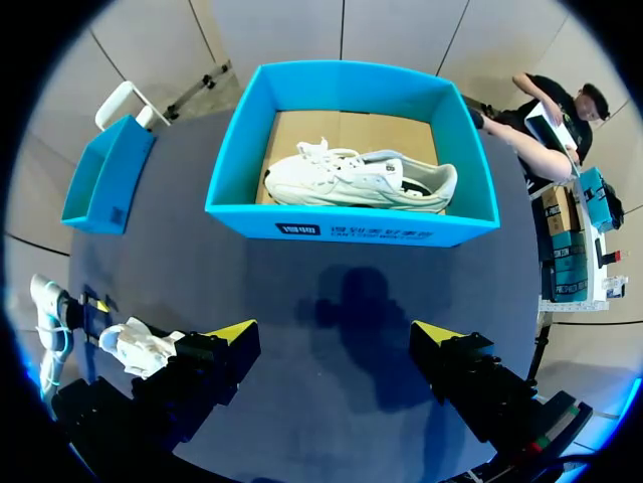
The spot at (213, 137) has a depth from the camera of 39 cm.
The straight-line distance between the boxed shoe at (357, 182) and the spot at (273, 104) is 29 cm.
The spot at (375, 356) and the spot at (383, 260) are 16 cm apart.
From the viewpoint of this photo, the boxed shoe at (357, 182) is 26 cm away.
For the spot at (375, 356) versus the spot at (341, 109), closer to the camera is the spot at (375, 356).
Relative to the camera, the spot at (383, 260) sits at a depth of 35 cm.
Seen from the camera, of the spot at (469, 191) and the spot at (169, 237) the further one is the spot at (169, 237).
